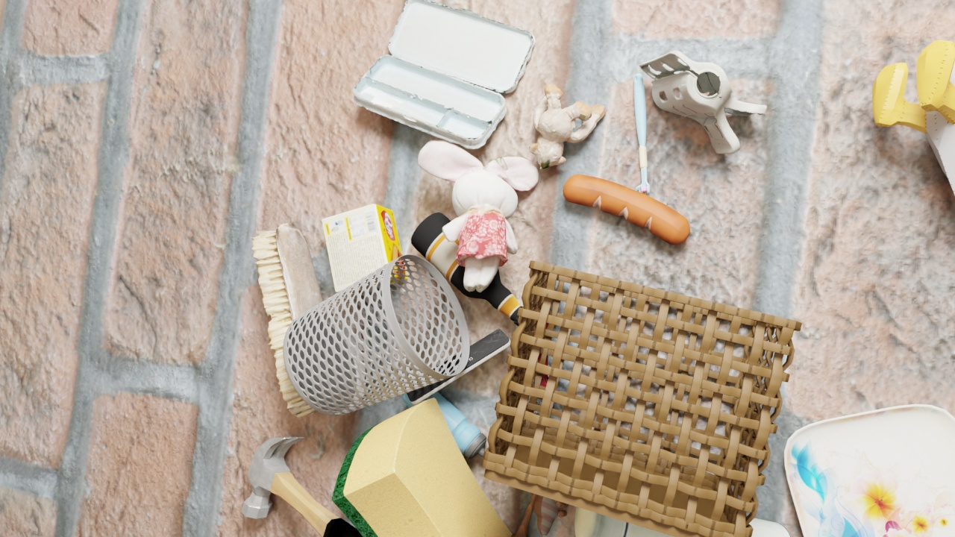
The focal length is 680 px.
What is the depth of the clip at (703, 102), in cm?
79.8
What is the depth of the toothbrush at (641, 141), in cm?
85.9
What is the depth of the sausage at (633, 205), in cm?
84.6
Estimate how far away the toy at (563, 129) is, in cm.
87.0
